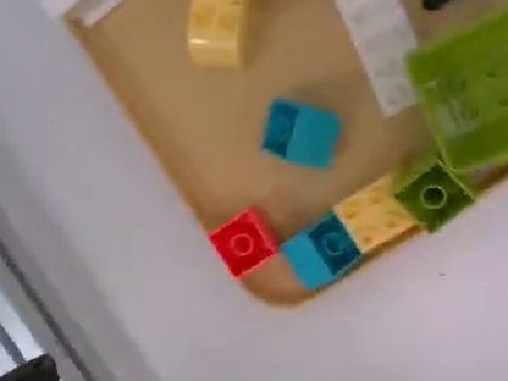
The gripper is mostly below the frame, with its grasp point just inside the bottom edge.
In the left-right direction, the shallow tan tray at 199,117 is displaced from the claw by 6.0 centimetres left.
To line up with the red block at 246,242, the gripper must shift left.
Distance from the claw tips to the yellow block at 221,0 is estimated at 23.7 centimetres.
The approach depth from the fingertips to the shallow tan tray is about 22.8 centimetres.
Along the tool axis, the red block at 246,242 sits beyond the tool tip by 17.8 centimetres.
